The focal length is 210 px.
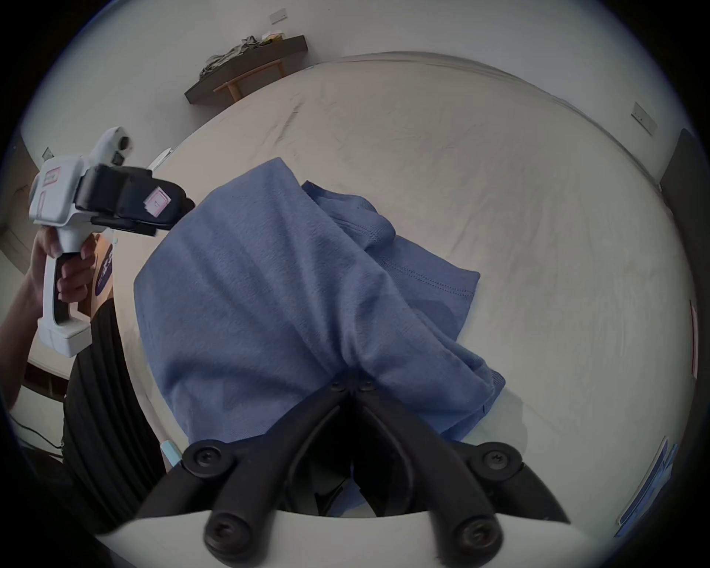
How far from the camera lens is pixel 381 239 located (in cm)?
14.3

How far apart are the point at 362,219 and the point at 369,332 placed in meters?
0.084

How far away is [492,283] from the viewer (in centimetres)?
12.8

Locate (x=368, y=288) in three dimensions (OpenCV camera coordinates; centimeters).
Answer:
(0.7, 0.2, 11.4)

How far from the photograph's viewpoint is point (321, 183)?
0.194 metres

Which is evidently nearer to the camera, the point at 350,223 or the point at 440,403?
the point at 440,403

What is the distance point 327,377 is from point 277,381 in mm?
32

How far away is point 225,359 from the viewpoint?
116 mm

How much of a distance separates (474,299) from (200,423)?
22.2 cm

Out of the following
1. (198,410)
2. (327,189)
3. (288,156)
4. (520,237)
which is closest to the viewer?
(198,410)

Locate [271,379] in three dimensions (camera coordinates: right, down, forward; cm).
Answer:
(-5.2, 6.0, 11.6)

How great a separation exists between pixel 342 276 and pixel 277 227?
5.8 centimetres

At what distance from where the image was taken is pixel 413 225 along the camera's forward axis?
0.156m

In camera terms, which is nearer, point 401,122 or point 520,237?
point 520,237

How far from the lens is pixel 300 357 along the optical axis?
4.65 inches

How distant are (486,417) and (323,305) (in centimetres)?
12.3

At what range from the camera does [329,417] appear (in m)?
0.071

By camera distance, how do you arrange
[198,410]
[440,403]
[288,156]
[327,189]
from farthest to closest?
1. [288,156]
2. [327,189]
3. [198,410]
4. [440,403]

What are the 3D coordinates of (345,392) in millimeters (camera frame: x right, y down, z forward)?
(-4, 48, 85)

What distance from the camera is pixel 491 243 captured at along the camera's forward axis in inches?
5.50

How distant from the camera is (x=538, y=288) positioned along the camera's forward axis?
0.391 ft

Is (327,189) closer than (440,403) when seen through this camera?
No

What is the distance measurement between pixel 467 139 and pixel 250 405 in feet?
1.158
